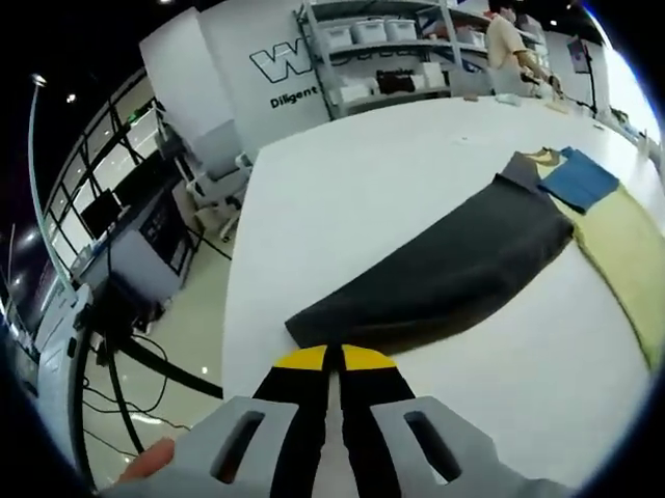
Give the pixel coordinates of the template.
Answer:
(629, 254)

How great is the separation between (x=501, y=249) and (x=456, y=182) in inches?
5.89

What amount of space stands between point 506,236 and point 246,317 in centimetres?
27.4

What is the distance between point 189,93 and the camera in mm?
1353

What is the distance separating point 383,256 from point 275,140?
95.85 inches

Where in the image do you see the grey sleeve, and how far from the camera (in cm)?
(447, 272), 16.3 cm

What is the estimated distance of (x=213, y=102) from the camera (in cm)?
150.4

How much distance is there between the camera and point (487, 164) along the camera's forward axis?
0.945 feet

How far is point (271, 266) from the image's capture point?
0.253 metres

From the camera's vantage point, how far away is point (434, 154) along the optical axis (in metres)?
0.356

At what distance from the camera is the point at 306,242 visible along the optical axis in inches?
10.51

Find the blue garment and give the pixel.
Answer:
[580,178]

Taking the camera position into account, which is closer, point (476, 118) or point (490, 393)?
point (490, 393)

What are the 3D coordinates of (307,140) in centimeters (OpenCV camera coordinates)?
(-10.1, -36.1, 67.1)

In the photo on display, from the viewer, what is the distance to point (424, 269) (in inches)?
6.86

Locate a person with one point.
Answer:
(509, 47)

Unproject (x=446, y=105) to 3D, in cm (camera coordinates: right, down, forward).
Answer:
(45.1, -59.4, 69.0)

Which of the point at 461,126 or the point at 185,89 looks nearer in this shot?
the point at 461,126

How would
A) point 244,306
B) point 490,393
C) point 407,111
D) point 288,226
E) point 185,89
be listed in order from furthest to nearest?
point 185,89, point 407,111, point 288,226, point 244,306, point 490,393

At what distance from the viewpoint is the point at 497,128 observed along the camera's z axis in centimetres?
41.2

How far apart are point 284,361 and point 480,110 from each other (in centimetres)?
93.8
